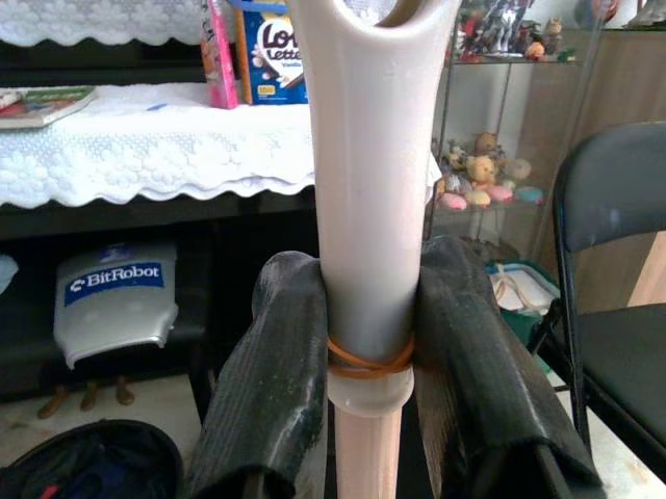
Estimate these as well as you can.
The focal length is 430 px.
- Is distance camera to the broom handle near [366, 208] smaller than 10 cm?
- Yes.
- Determine whether pixel [542, 52] is positioned farther from the camera than pixel [39, 84].
- Yes.
- Do you think pixel [266, 201] or pixel [365, 307] is closer to the camera? Tell me briefly.
- It looks like pixel [365, 307] is nearer.
